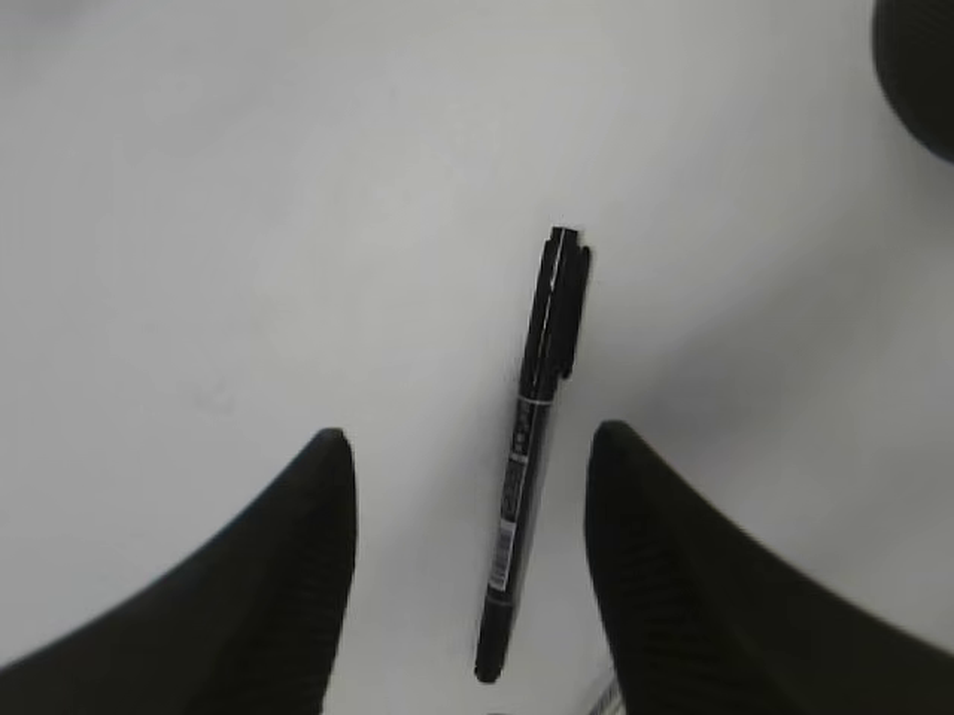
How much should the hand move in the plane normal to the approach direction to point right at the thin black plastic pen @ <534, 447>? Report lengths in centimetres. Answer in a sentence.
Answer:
The alignment correction needed for the thin black plastic pen @ <534, 447> in gripper coordinates is 1.9 cm to the right and 4.3 cm down.
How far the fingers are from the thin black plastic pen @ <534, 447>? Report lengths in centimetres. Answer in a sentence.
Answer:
The separation between the fingertips and the thin black plastic pen @ <534, 447> measures 8.9 cm.
